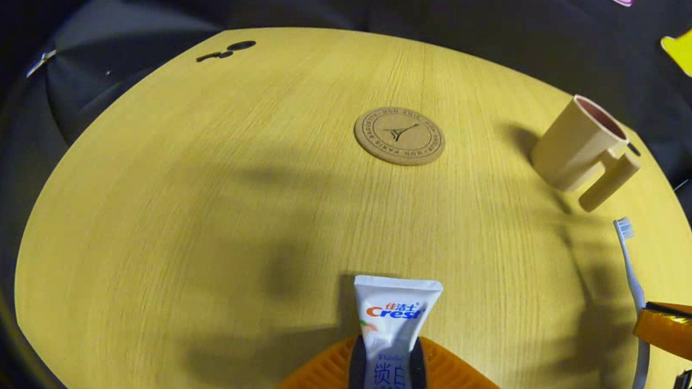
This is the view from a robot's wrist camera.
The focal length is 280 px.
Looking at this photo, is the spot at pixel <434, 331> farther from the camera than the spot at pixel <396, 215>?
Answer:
no
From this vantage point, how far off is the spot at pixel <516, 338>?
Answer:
about 14 cm
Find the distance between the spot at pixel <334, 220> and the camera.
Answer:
about 19 cm
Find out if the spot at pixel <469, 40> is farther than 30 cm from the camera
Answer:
yes
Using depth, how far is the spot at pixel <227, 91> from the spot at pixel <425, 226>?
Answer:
about 28 cm
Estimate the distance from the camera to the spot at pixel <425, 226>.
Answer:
about 19 cm
